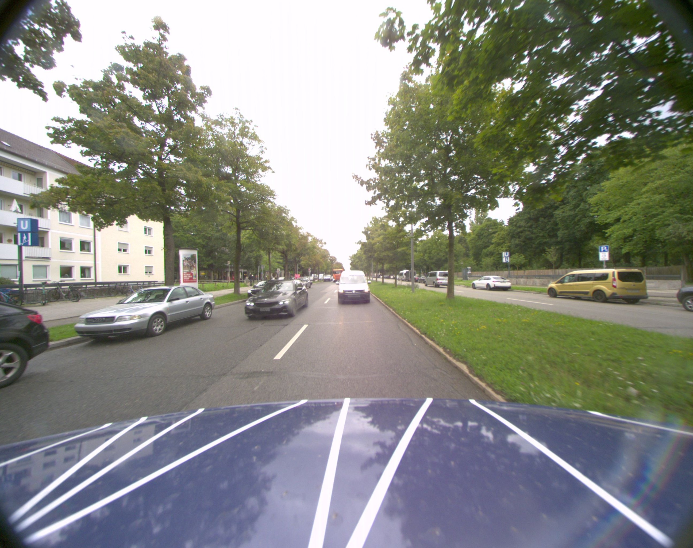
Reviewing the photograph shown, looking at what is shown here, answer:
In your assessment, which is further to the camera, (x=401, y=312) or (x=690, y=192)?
(x=690, y=192)

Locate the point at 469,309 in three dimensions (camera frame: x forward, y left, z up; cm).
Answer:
(879, -439, -120)

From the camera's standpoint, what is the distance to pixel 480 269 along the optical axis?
2605 inches

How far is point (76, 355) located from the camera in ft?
19.2

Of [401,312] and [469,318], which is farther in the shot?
[401,312]

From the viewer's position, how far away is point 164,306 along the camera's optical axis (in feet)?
24.5

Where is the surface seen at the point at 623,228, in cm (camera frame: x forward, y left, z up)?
(2367, -2683, 471)

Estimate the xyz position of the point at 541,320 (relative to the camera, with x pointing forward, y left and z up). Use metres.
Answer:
(7.14, -5.67, -1.29)

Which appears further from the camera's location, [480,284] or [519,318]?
[480,284]

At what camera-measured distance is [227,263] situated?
48.7 metres

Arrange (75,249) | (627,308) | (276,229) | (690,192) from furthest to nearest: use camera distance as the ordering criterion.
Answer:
(75,249) → (690,192) → (276,229) → (627,308)

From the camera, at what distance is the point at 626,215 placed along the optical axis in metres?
24.0

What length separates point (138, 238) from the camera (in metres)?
34.5

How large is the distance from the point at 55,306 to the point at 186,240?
33739 mm

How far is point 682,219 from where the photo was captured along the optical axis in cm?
1940

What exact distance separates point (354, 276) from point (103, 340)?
11.1 m

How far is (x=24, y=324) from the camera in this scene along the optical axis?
4063 millimetres

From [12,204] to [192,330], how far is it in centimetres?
3022

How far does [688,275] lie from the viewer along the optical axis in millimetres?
22419

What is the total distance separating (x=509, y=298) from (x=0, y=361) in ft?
64.4

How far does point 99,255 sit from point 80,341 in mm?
32639

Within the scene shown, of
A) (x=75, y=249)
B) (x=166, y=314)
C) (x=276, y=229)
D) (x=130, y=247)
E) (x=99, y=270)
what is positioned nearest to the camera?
(x=166, y=314)

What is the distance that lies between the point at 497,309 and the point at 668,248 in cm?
2829
